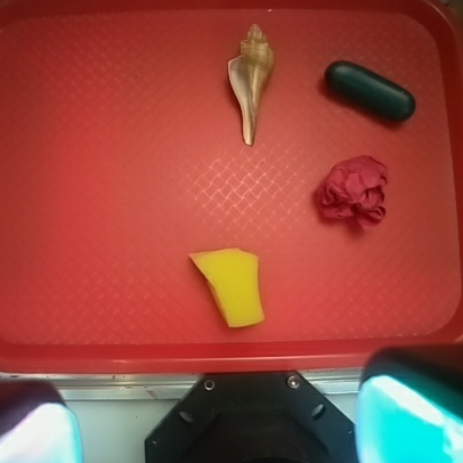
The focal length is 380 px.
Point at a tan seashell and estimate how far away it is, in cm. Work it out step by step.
Position in the image: (251, 78)
Endpoints: (229, 79), (263, 87)
Span in the image = √((263 - 229)² + (87 - 79)²) = 35 px
True span ≈ 2.6 cm
Distance from the camera = focal length × true span / span in the image = 380 × 2.6 / 35 = 28.2 cm
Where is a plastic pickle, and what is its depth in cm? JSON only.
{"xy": [370, 90], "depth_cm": 27.9}
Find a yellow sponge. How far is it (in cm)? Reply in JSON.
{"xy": [230, 285], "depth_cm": 25.3}
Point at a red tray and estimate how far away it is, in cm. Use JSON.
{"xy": [80, 260], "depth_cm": 29.1}
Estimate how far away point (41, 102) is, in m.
0.301
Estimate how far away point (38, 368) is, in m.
0.273
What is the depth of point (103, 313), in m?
0.288
